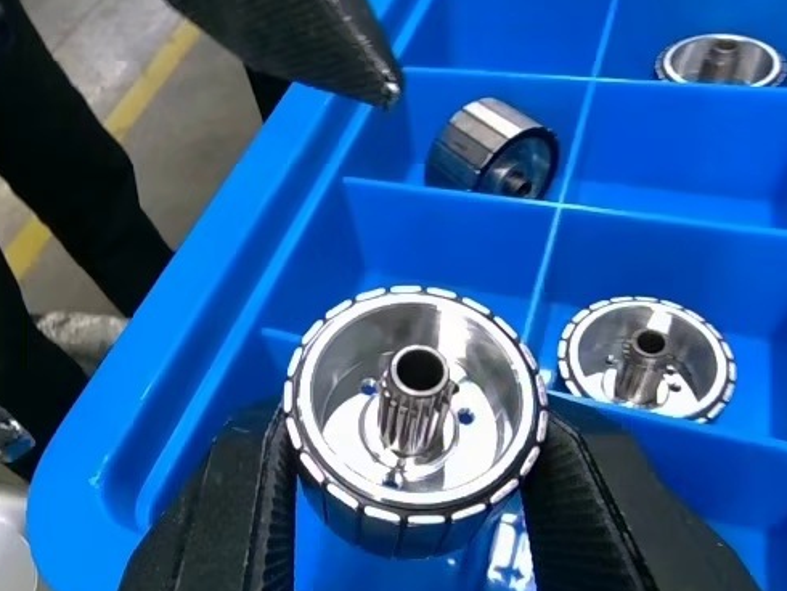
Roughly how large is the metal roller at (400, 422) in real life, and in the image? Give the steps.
Real span ~ 3.8 cm
Opposite edges: (318, 511), (497, 318)
Span in the image = sqrt((497 - 318)**2 + (511 - 318)**2) = 263 px
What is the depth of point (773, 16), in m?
0.19
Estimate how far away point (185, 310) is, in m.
0.13
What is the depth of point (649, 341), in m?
0.15
